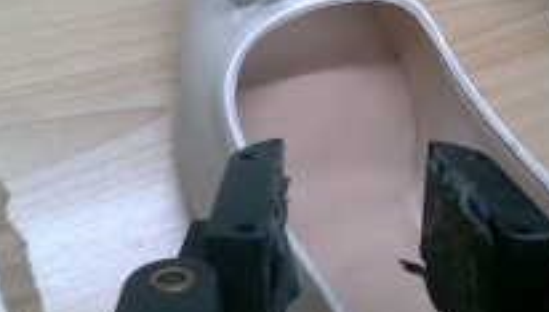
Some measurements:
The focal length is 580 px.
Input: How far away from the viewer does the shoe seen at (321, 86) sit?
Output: That's 0.189m.
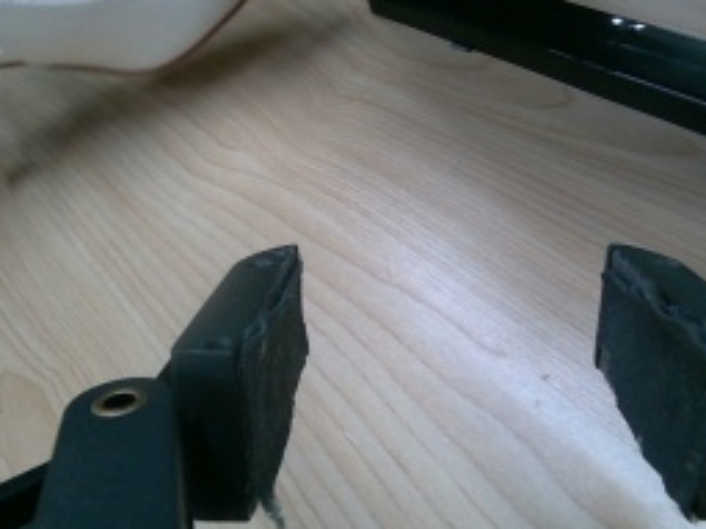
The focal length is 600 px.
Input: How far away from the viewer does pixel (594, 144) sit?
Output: That's 0.202m.
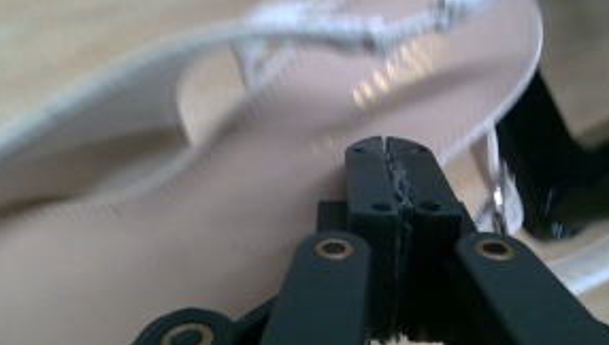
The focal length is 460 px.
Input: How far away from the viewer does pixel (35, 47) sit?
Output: That's 0.143m.
